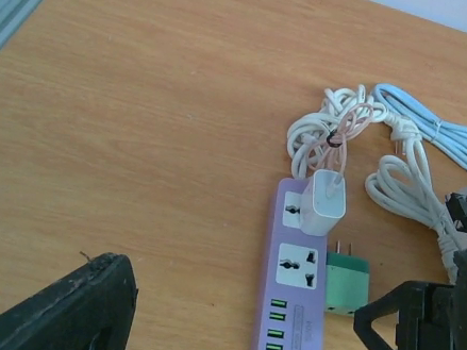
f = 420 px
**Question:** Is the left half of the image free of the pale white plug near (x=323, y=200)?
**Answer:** yes

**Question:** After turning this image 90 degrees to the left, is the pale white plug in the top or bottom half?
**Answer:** top

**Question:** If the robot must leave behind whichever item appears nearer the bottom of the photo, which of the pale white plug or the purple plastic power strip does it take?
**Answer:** the pale white plug

